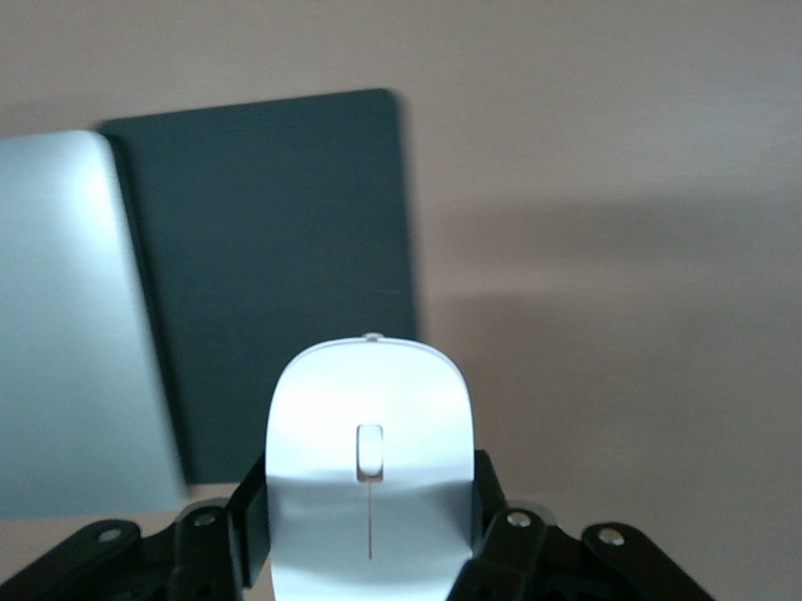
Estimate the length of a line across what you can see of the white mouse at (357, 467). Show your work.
Actual size: about 5.8 cm
Opposite edges: (266, 467), (473, 467)
Apparent size = 473 - 266 = 207 px
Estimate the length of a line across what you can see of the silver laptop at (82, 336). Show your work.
Actual size: about 21.4 cm
Opposite edges: (72, 131), (92, 513)
Apparent size = sqrt((92 - 72)^2 + (513 - 131)^2) = 383 px
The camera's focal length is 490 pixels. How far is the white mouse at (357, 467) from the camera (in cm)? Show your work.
Distance from the camera = focal length * actual size / apparent size = 490 * 5.8 / 207 = 13.7 cm
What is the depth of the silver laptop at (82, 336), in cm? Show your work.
Distance from the camera = focal length * actual size / apparent size = 490 * 21.4 / 383 = 27.4 cm
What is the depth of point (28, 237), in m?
0.250
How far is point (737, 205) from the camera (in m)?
0.239
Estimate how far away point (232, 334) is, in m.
0.266
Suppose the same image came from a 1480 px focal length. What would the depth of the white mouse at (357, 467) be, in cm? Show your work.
Distance from the camera = focal length * actual size / apparent size = 1480 * 5.8 / 207 = 41.5 cm
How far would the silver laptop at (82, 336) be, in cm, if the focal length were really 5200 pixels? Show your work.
Distance from the camera = focal length * actual size / apparent size = 5200 * 21.4 / 383 = 290.5 cm
